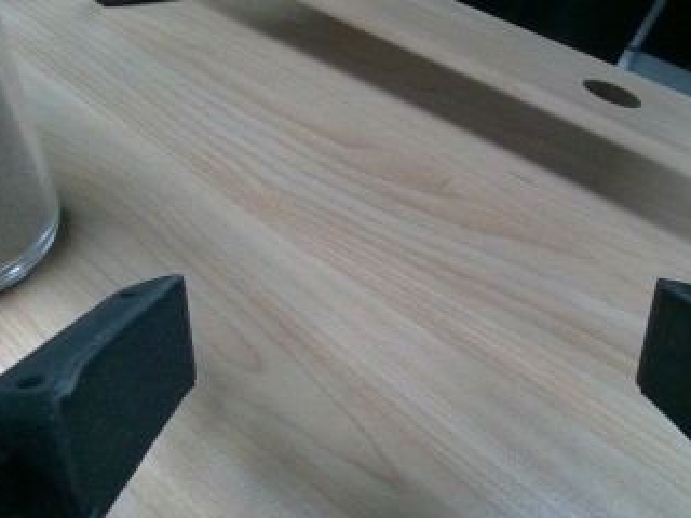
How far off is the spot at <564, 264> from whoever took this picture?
The camera is separated from the spot at <564, 264> by 25.3 cm.
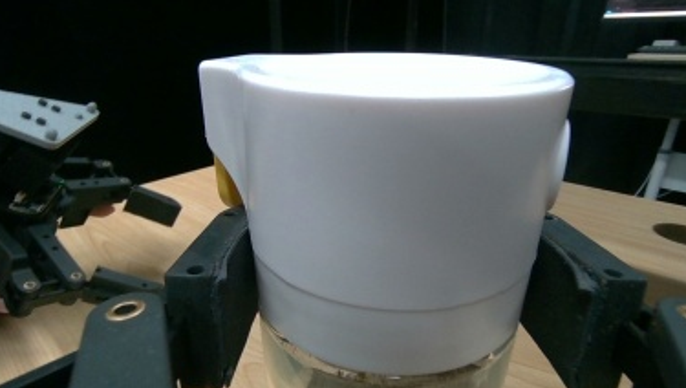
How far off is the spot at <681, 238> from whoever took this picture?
The camera is separated from the spot at <681, 238> by 33.0 cm.
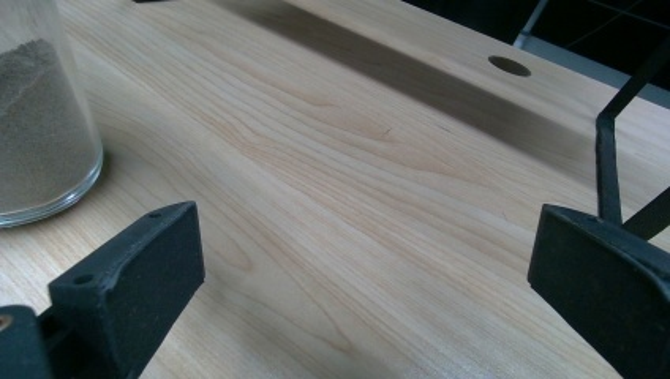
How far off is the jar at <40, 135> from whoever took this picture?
The camera is separated from the jar at <40, 135> by 15.4 cm.
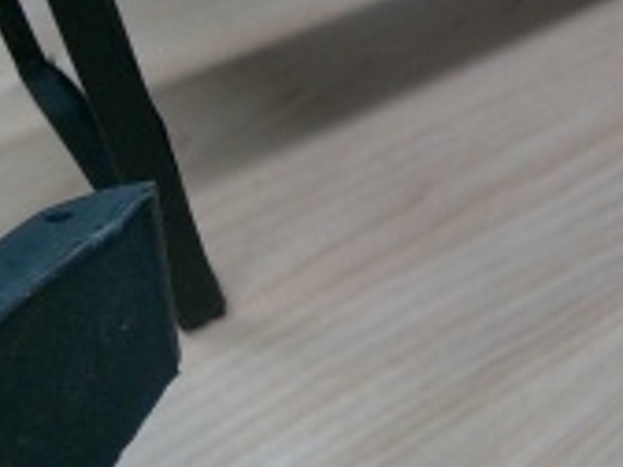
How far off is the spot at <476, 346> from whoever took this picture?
The camera is separated from the spot at <476, 346> by 17.6 cm.
